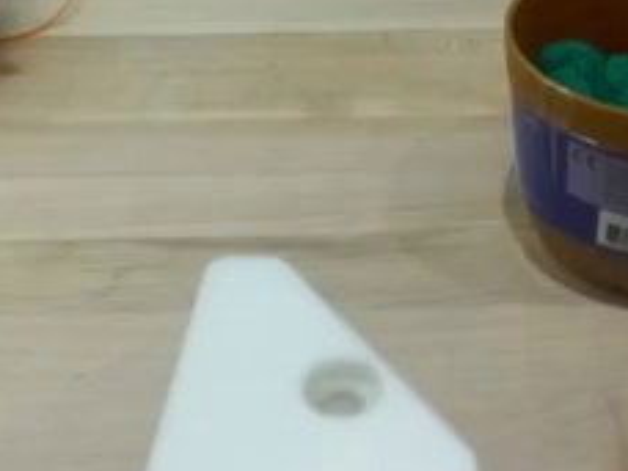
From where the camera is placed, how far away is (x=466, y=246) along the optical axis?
435 mm

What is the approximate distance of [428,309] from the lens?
0.409m

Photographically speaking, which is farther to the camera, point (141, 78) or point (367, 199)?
point (141, 78)

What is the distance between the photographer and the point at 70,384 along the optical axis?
1.325 ft

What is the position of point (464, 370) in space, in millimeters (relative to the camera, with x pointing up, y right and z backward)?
(-51, 58, -383)

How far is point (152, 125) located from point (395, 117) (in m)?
0.125

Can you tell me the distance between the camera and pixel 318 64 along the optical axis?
0.566 metres

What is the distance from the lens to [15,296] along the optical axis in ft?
1.463

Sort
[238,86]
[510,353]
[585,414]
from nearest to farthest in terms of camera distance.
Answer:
[585,414] < [510,353] < [238,86]

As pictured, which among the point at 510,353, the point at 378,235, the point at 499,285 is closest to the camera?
the point at 510,353

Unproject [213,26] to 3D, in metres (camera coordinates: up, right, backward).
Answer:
(0.126, -0.059, -0.612)

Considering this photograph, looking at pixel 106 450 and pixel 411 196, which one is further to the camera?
pixel 411 196

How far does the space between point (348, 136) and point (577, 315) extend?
0.164 m

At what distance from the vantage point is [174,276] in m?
0.443

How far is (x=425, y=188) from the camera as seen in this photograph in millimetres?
471

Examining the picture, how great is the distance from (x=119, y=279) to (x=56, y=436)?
0.081 metres

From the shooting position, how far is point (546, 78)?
35.1 centimetres

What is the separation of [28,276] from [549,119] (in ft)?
0.767

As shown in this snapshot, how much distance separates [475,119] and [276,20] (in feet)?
0.536

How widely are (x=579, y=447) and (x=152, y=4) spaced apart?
0.412m

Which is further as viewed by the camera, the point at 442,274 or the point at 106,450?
the point at 442,274

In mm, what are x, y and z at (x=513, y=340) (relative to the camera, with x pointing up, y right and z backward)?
(-41, 79, -392)

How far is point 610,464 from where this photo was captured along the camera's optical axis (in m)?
0.344
